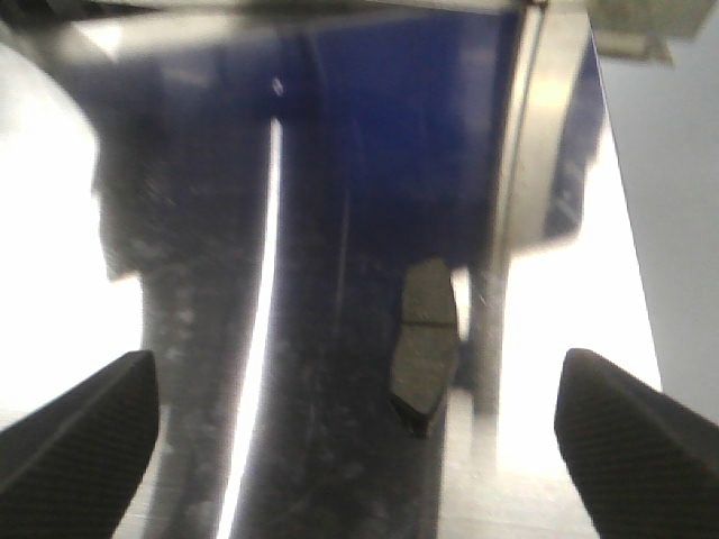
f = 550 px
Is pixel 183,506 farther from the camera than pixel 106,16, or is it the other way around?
pixel 106,16
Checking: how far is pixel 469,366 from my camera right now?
roughly 0.326 meters
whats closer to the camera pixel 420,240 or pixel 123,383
pixel 123,383
